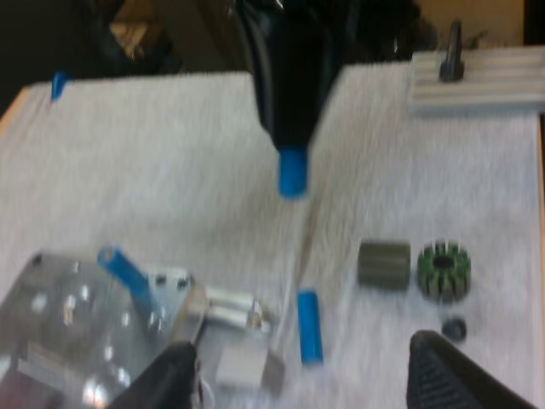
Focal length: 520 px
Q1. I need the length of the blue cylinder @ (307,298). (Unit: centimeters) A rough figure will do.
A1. 6 cm

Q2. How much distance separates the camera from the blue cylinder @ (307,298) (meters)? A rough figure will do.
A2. 0.45 m

